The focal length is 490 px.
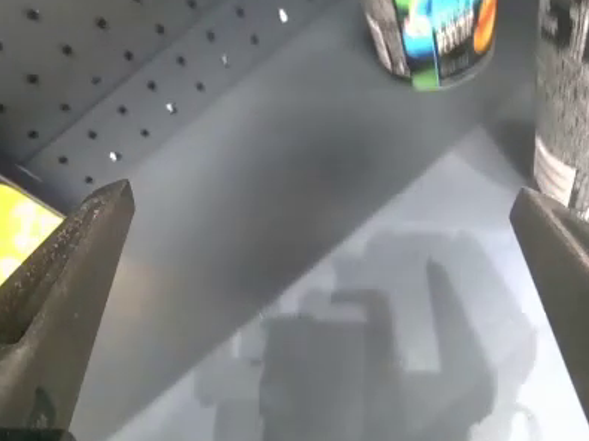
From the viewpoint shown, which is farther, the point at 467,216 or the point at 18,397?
the point at 467,216

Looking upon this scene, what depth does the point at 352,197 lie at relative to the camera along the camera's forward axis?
28.3cm

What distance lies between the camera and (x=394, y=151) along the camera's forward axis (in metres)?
0.289

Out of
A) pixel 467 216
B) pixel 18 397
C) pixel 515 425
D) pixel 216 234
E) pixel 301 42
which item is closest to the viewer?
pixel 18 397

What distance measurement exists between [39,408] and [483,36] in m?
0.276

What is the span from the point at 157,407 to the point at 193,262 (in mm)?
83

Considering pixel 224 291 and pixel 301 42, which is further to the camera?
pixel 301 42

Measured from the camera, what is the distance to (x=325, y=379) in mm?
239

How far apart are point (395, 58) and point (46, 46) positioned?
0.193 m

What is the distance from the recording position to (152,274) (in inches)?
11.69

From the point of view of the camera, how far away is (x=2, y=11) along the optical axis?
9.51 inches

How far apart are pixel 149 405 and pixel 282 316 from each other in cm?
8.6

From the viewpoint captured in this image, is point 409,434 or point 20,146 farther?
point 20,146

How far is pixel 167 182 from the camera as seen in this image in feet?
1.077

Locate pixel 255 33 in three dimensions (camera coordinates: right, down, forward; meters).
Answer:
(-0.027, -0.127, 0.336)

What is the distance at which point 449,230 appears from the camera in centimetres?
25.7

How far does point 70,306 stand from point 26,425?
0.023 meters

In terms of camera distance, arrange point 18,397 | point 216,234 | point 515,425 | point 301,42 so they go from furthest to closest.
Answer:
point 301,42 → point 216,234 → point 515,425 → point 18,397

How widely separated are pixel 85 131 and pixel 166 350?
0.147 m

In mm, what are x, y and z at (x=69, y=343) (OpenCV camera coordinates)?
(-42, 23, 89)

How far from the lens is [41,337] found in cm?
7.8

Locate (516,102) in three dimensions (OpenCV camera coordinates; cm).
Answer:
(12.6, -6.7, 28.3)

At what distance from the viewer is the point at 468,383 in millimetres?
220
